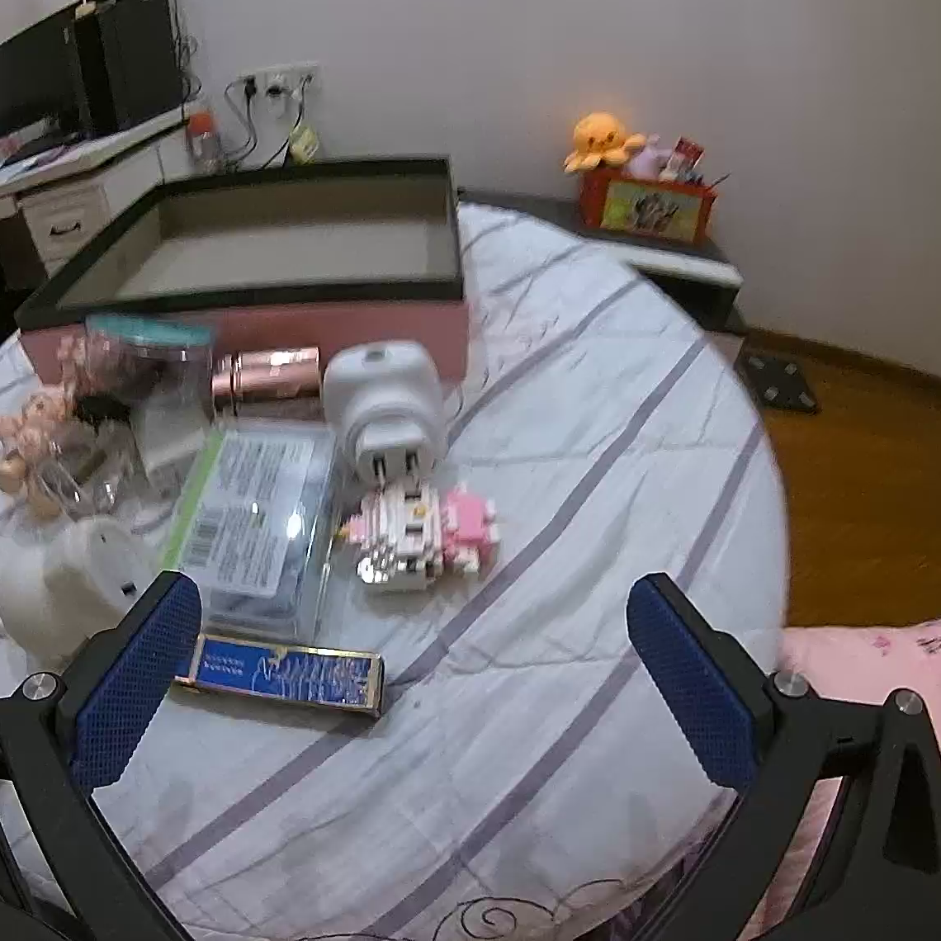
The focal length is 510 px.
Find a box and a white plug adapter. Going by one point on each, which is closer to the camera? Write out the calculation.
Box: pixel (616, 200), depth ~ 107.2 cm
White plug adapter: pixel (381, 394), depth ~ 19.9 cm
Depths: 19.9 < 107.2
Closer to the camera: white plug adapter
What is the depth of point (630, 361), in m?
0.274
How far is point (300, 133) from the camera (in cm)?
116.7
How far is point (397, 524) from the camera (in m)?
0.181
